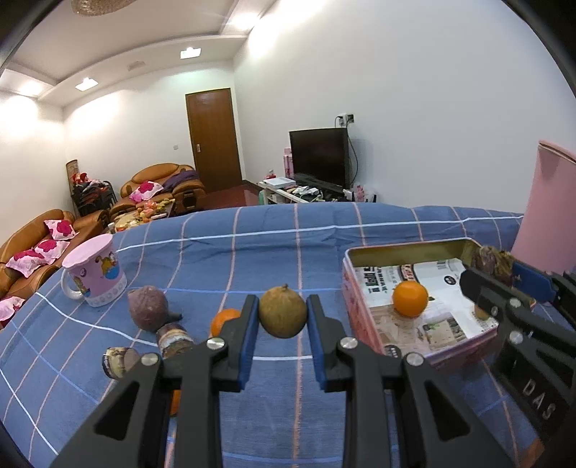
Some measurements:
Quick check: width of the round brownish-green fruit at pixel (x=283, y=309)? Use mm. 27 mm
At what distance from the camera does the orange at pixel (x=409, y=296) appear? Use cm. 18.5 cm
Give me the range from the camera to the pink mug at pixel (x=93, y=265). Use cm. 22.4 cm
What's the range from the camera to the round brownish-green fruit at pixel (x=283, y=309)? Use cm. 10.6 cm
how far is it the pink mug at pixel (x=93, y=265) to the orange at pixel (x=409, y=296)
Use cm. 39.0 cm
